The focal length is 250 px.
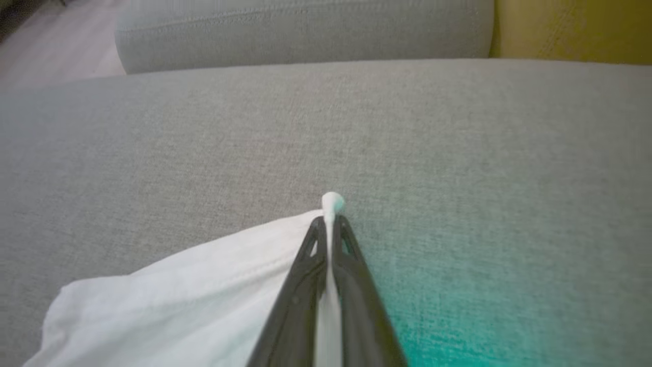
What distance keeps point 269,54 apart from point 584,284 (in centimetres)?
37.4

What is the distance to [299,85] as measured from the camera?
0.166 m

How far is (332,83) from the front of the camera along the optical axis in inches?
6.38

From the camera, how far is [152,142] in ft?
0.521

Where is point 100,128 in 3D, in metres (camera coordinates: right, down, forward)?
(-0.167, -0.056, 0.179)

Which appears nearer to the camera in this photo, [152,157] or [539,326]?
[539,326]

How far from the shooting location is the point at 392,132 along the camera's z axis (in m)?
0.131

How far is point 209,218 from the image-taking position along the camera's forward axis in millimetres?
122

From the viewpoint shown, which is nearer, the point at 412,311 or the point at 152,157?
the point at 412,311

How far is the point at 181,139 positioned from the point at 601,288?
0.213m

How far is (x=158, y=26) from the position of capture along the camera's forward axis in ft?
1.108

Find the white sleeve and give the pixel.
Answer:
(193,290)

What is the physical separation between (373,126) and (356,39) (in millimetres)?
227

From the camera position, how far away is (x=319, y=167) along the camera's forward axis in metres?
0.126

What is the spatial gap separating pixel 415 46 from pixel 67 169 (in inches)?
13.76

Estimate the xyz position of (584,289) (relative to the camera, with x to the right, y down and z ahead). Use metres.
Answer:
(0.091, 0.030, 0.084)

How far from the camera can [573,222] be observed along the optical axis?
0.095 metres

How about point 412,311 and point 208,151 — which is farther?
point 208,151
